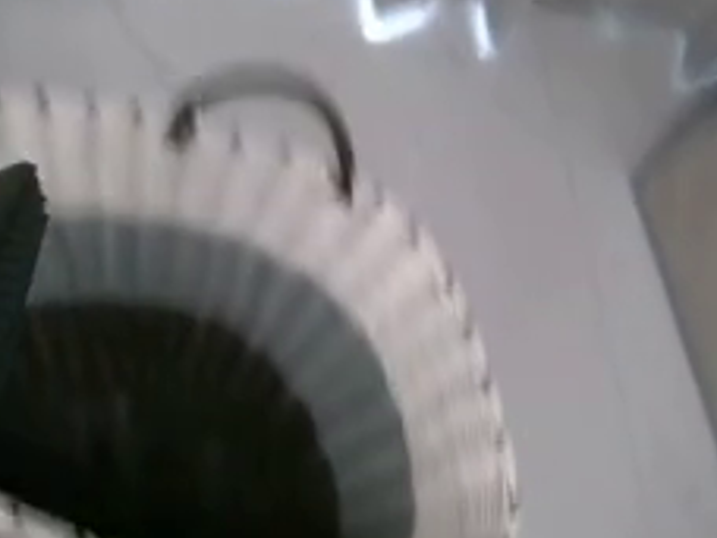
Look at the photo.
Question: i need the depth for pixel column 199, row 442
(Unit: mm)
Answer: 1008 mm

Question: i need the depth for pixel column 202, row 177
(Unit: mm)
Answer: 817 mm

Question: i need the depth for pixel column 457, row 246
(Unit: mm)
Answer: 1363 mm

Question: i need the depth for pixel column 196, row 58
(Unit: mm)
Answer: 1370 mm

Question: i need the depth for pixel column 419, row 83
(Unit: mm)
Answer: 1473 mm

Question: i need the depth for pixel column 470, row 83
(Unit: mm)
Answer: 1502 mm

